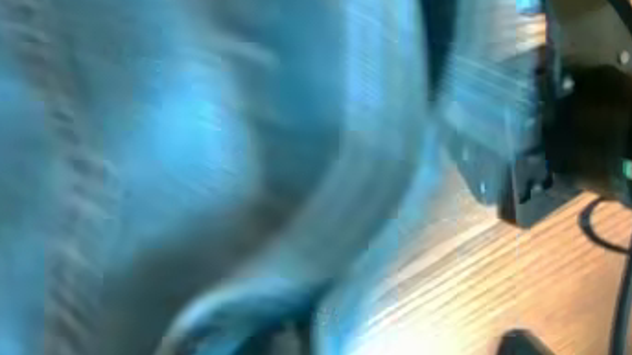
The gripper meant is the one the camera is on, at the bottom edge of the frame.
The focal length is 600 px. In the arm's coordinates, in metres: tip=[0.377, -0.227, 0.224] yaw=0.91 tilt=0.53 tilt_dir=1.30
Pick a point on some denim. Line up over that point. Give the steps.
Denim: pixel (150, 54)
Where the gripper would land: (177, 104)
Offset right in the image ≈ -0.010 m
Offset up in the image ≈ 0.024 m
Image right, in the arm's axes = (cos(yaw), sin(yaw)) = (cos(0.91), sin(0.91)) = (0.614, 0.790)
Image up, in the arm's axes = (-sin(yaw), cos(yaw)) = (-0.790, 0.614)
Move = offset right * image right + offset up * image up = -0.010 * (0.614, 0.790) + 0.024 * (-0.790, 0.614) = (-0.025, 0.007) m
Target = tip + move = (0.377, -0.227) + (-0.025, 0.007) = (0.352, -0.220) m
Length of the move = sqrt((-0.025)^2 + 0.007^2) = 0.026 m
Already lined up (within 0.02 m)? 0.026 >= 0.02, so no
